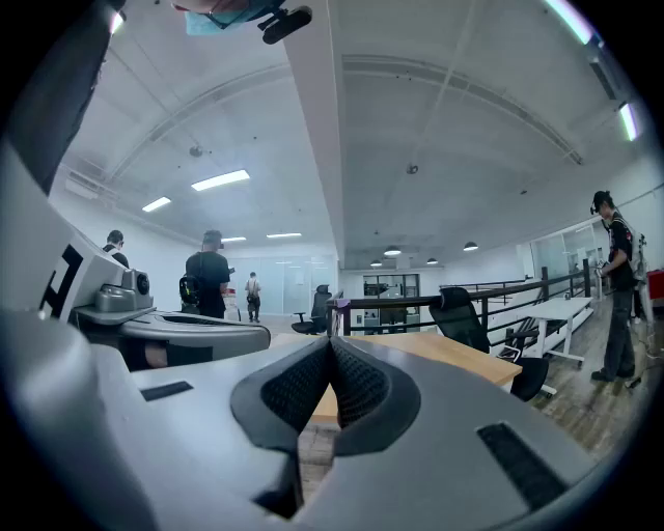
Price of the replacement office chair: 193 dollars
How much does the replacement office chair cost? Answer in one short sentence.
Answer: The replacement office chair costs 193 dollars.
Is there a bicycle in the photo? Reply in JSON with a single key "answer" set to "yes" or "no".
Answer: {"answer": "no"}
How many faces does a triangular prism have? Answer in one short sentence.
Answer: A triangular prism has five faces.
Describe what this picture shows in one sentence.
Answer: A fisheye view past grey gripper parts shows a bright room with desks, black office chairs, a dark railing and several people standing around.
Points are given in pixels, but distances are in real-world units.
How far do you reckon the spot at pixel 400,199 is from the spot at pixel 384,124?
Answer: around 2.12 meters
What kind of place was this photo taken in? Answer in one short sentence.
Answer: It was taken in a large indoor room that looks like an office or workspace.
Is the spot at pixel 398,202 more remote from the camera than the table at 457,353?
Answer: yes
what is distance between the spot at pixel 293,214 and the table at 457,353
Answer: around 4.90 meters
